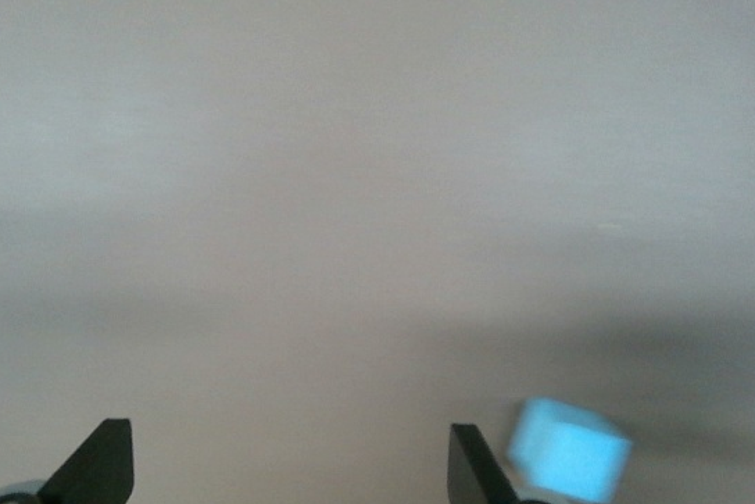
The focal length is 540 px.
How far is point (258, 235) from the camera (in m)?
0.491
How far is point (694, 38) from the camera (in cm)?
45.7
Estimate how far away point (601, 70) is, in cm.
46.3
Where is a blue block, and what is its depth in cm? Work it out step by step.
Pixel: (565, 449)
Edge pixels: (556, 490), (582, 409)
Apparent size = sqrt((582 - 556)**2 + (490 - 409)**2) = 85 px
Actual size ~ 7.5 cm
Distance = focal length * actual size / apparent size = 540 * 7.5 / 85 = 47.6 cm
